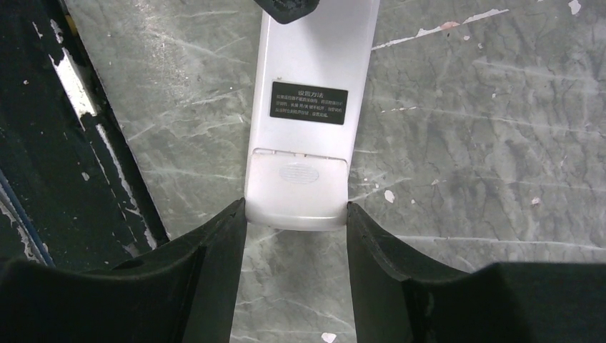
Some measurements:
Looking at point column 557, row 199 and point column 397, row 249, the one further back is point column 557, row 199.
The straight-line distance between point column 397, row 249 and point column 334, row 324 is 144 mm.
A string stretched from point column 557, row 199 to point column 413, row 29 would measure 142 mm.
Comparing point column 113, row 15 with point column 487, row 257, the object at greater depth is point column 487, row 257.
From the lens, point column 413, row 29 is about 164 mm away.
Seen from the camera, point column 503, row 159 lies at a depth of 185 mm.
